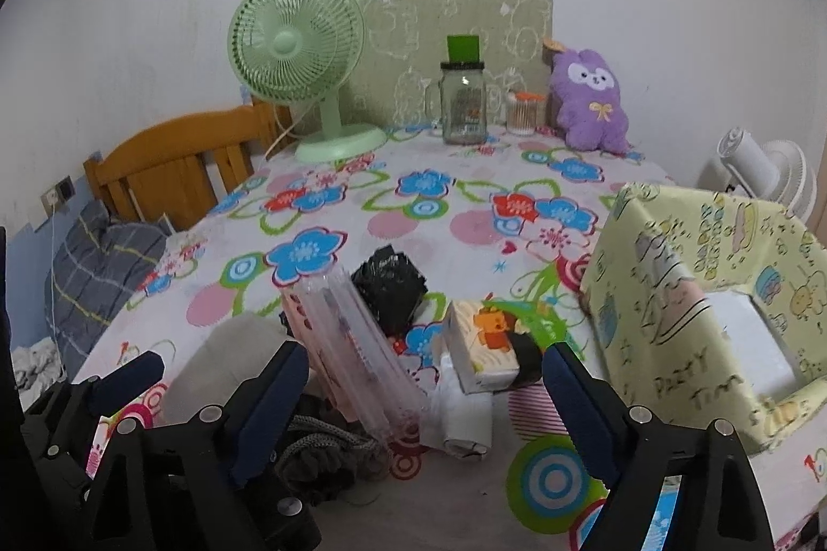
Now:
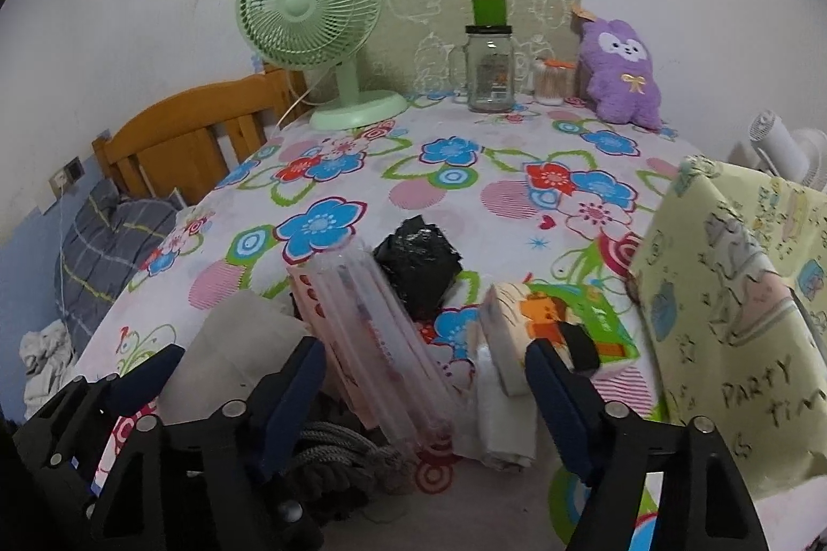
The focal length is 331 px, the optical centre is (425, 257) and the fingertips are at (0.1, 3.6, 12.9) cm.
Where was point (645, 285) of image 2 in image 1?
[593, 299]
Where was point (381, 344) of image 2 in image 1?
[360, 352]
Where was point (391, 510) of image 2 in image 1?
[367, 494]
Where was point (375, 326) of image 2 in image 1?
[354, 337]
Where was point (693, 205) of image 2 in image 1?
[626, 226]
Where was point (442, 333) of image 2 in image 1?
[412, 345]
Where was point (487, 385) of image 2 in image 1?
[449, 387]
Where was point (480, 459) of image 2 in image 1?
[444, 448]
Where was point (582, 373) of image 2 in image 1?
[533, 374]
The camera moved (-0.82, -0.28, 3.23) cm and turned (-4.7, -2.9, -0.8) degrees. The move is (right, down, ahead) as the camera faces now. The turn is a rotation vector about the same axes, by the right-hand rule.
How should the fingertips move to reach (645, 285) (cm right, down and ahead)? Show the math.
Same point in image 1: (593, 299)
Lens distortion: too large to triangulate
Depth by eye ~ 16.7 cm
Right of the camera ~ 13.3 cm
Down from the camera ~ 1.7 cm
From the fingertips = (right, down, depth) - fingertips = (13.3, 1.7, 16.7) - (0.1, 3.6, 12.9) = (13.2, -1.9, 3.8) cm
Between the fingers? no
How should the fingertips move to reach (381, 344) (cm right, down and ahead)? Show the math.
Same point in image 1: (360, 352)
Lens distortion: too large to triangulate
Depth by eye ~ 13.7 cm
Right of the camera = (x - centre x) * depth / focal length = (381 - 425) * 13.7 / 331 = -1.8 cm
Down from the camera = (y - centre y) * depth / focal length = (344 - 257) * 13.7 / 331 = 3.6 cm
From the fingertips = (right, down, depth) - fingertips = (-1.8, 3.6, 13.7) - (0.1, 3.6, 12.9) = (-1.9, 0.0, 0.8) cm
Between the fingers? maybe
